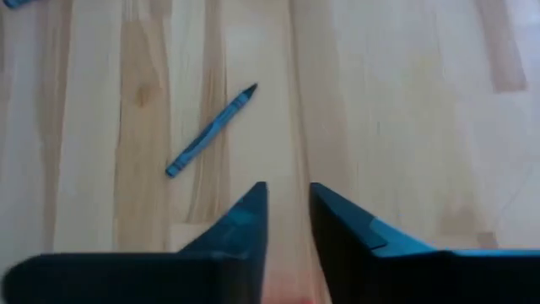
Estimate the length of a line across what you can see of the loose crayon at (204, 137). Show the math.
Real span ≈ 8.9 cm
Opposite edges: (168, 176), (257, 83)
Apparent span = sqrt((257 - 168)^2 + (176 - 83)^2) = 129 px
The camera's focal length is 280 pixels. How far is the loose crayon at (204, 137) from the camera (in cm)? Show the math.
Depth = focal length * real span / apparent span = 280 * 8.9 / 129 = 19.3 cm
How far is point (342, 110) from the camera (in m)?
0.190
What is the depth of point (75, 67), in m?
0.207
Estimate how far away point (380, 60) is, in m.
0.195
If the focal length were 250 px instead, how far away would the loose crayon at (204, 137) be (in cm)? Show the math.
Depth = focal length * real span / apparent span = 250 * 8.9 / 129 = 17.2 cm
